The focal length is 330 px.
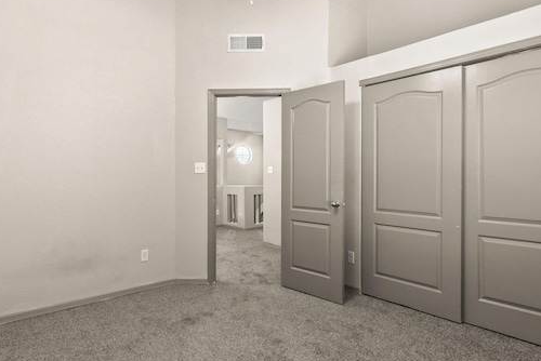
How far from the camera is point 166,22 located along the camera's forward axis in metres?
3.37

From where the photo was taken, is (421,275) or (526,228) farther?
(421,275)

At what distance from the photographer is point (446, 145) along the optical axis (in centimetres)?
248

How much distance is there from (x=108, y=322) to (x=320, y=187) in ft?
6.64

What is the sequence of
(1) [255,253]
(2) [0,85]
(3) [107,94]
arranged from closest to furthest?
1. (2) [0,85]
2. (3) [107,94]
3. (1) [255,253]

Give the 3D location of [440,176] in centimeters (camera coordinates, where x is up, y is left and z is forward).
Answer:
(3, -135, 252)

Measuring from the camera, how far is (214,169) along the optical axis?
11.3 ft

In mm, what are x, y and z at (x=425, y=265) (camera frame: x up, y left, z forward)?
(-695, -1273, 2613)

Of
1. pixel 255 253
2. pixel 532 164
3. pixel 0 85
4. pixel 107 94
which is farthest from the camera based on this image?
pixel 255 253

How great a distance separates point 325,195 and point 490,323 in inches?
61.8

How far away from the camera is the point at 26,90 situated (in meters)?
2.65

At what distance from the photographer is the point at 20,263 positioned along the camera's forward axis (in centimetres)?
266

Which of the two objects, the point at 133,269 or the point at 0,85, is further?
the point at 133,269

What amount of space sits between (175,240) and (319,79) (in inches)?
88.0

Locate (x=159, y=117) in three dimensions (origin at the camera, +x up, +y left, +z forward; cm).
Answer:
(64, 111, 336)

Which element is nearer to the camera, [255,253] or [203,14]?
[203,14]

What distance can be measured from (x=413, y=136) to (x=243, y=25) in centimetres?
205

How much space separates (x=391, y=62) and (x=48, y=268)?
133 inches

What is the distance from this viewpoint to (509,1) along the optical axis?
9.02ft

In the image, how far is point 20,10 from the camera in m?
2.62

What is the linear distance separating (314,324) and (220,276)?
151 centimetres

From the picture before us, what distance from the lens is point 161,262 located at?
3403 millimetres

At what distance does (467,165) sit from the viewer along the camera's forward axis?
2.39 metres
